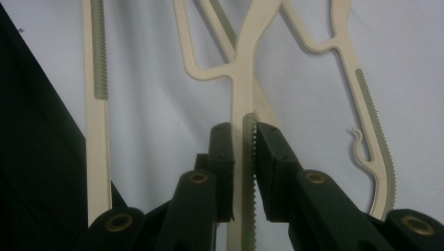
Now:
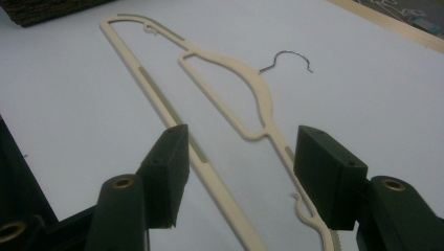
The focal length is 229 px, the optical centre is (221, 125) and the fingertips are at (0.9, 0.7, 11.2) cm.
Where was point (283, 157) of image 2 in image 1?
[350, 82]
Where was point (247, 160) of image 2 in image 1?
[304, 79]
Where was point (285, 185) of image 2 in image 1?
[345, 118]
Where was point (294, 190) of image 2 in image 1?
[355, 126]
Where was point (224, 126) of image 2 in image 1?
[280, 27]
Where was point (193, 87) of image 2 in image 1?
out of view
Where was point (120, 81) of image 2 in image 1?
out of view
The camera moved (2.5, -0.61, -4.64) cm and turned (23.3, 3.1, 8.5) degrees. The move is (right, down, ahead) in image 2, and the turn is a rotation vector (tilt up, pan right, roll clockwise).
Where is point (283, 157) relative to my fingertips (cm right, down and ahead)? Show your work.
In image 1: (350, 82)
Lens distortion: small
Corrected for the turn = (350, 82) rotated by (-23.3, -3.1, -8.5) degrees = (332, 159)
Disparity in x = 332 - 283 = 49 px
Pixels from centre = 332 - 221 = 111 px
Depth = (focal length * move right - pixels from centre * move ahead) / disparity = (229 * 2.5 - 111 * (-4.64)) / 49 = (572.5 - (-515.04)) / 49 = 1087.54 / 49 = 22.2 cm
Right of the camera = (x - centre x) * depth / focal length = (283 - 221) * 22.2 / 229 = 6.0 cm
Down from the camera = (y - centre y) * depth / focal length = (157 - 125) * 22.2 / 229 = 3.1 cm
Offset = (right, down, depth) - fingertips = (6.0, 3.1, 22.2) - (0.9, 0.7, 11.2) = (5.1, 2.4, 11.0) cm
Would closing now pinch that exact spot? no
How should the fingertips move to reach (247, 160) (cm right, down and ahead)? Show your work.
In image 1: (304, 79)
Lens distortion: small
Corrected for the turn = (304, 79) rotated by (-23.3, -3.1, -8.5) degrees = (289, 162)
Disparity in x = 289 - 247 = 42 px
Pixels from centre = 289 - 221 = 68 px
Depth = (focal length * move right - pixels from centre * move ahead) / disparity = (229 * 2.5 - 68 * (-4.64)) / 42 = (572.5 - (-315.52)) / 42 = 888.02 / 42 = 21.1 cm
Right of the camera = (x - centre x) * depth / focal length = (247 - 221) * 21.1 / 229 = 2.4 cm
Down from the camera = (y - centre y) * depth / focal length = (160 - 125) * 21.1 / 229 = 3.2 cm
Offset = (right, down, depth) - fingertips = (2.4, 3.2, 21.1) - (0.9, 0.7, 11.2) = (1.5, 2.5, 9.9) cm
Would closing now pinch that exact spot? no
